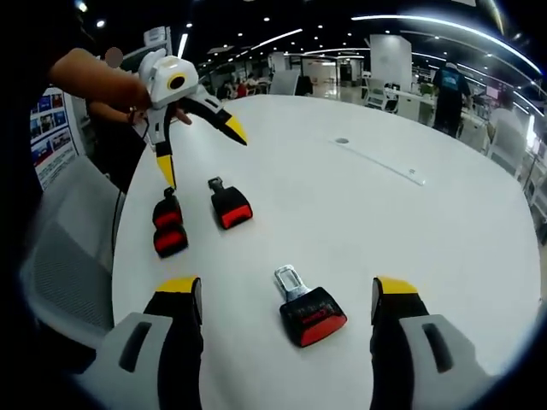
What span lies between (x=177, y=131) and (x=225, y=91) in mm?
5871

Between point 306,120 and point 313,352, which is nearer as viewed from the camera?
point 313,352

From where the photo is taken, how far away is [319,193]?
0.30 metres

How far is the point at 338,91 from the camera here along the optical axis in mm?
4732

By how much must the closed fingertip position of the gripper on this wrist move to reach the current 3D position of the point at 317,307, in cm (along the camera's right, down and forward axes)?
(3.0, 3.1, 1.0)

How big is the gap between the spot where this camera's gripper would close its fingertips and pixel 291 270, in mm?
69

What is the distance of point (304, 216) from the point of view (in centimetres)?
26.3

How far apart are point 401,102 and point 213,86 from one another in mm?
5997

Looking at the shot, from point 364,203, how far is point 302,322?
209 millimetres

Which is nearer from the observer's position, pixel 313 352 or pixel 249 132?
pixel 313 352

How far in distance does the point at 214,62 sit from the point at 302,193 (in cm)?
727.0

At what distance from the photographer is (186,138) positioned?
2.324 ft

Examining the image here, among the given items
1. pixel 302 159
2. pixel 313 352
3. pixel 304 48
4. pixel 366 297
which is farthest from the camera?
pixel 304 48

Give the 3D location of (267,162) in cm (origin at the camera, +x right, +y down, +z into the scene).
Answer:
(-2.5, -8.8, 40.8)

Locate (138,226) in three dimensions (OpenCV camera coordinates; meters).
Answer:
(-0.282, 0.052, 0.282)

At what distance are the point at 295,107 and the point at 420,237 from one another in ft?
3.02

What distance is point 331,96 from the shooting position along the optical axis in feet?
15.48

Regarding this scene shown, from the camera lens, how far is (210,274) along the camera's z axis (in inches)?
7.89

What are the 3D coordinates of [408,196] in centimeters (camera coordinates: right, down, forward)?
(23.8, -0.9, 26.8)

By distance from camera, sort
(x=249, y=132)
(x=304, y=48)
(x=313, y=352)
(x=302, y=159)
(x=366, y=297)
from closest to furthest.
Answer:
(x=313, y=352) < (x=366, y=297) < (x=302, y=159) < (x=249, y=132) < (x=304, y=48)

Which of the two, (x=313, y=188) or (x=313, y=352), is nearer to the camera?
(x=313, y=352)

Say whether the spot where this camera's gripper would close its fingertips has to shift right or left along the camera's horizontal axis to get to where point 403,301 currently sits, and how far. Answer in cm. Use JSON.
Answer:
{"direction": "right", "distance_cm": 5.2}

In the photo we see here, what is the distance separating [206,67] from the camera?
485.7 cm

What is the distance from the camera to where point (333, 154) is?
41.3 cm

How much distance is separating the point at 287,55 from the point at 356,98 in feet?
10.09

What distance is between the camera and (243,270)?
0.20 metres

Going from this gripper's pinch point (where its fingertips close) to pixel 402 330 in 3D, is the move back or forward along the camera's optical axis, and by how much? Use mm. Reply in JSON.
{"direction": "back", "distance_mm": 85}
